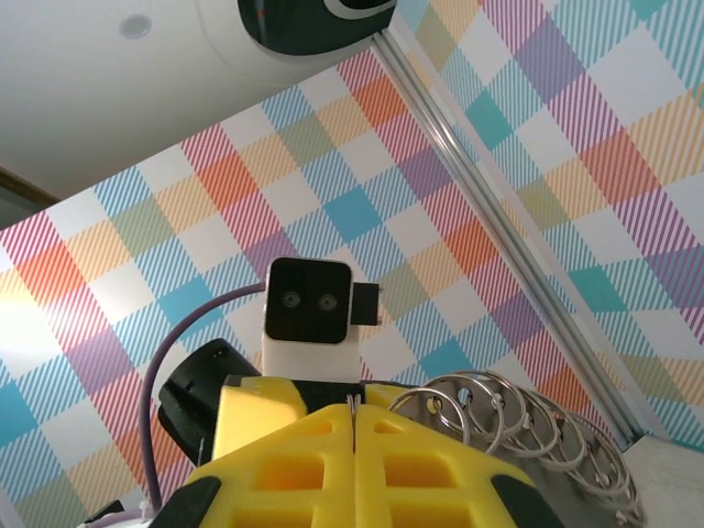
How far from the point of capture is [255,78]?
2.659 m

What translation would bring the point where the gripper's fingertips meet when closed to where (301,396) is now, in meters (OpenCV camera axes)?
(-0.022, 0.024, 0.101)

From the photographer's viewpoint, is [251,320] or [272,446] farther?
[251,320]

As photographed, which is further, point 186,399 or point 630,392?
point 630,392

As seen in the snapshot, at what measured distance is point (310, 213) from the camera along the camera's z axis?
2.738 feet

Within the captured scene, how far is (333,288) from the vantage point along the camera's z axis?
21.4cm

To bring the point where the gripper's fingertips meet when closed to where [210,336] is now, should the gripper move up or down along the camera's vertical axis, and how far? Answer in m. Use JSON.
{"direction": "down", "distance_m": 0.092}

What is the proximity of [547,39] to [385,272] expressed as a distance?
45.6cm

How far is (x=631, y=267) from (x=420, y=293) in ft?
1.151

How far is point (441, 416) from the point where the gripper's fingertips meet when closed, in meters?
0.068

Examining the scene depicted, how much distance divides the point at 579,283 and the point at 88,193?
0.904 meters

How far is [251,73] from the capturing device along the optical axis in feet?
8.500

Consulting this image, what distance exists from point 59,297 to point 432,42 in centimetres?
80.7

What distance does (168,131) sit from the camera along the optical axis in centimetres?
263.4

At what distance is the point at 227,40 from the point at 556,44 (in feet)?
6.980

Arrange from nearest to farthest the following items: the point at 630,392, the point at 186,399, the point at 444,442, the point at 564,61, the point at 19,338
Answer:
the point at 444,442 → the point at 186,399 → the point at 564,61 → the point at 19,338 → the point at 630,392

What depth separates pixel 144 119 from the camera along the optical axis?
2436mm

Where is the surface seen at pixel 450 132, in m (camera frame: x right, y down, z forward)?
(0.209, -0.268, 0.870)

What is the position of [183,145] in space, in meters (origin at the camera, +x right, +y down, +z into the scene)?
(-0.311, -0.227, 0.817)

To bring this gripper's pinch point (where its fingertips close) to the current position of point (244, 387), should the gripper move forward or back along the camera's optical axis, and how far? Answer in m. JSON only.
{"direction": "forward", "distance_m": 0.052}

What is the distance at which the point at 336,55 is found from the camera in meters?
2.827

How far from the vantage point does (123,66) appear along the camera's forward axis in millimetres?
2052

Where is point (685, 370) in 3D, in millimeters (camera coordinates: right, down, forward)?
(522, 161, 660)

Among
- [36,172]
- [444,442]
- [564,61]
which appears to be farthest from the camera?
[36,172]

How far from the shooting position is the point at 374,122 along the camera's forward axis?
0.879 m

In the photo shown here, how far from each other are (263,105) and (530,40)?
1.612 ft

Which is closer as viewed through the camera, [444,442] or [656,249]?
[444,442]
